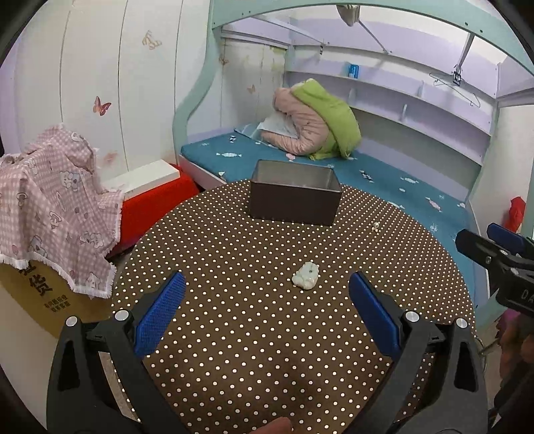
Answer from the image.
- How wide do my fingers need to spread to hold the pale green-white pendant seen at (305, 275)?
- Maybe 2.8 cm.
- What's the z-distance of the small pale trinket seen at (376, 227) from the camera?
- It's roughly 33.7 cm from the lens.
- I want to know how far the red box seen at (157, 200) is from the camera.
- It's about 107.5 cm away.
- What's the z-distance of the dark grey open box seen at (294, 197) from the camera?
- That's 31.1 cm.
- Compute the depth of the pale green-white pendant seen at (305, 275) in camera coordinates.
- The depth is 24.5 cm.
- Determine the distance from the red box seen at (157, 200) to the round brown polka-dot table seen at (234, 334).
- The distance is about 109.7 cm.
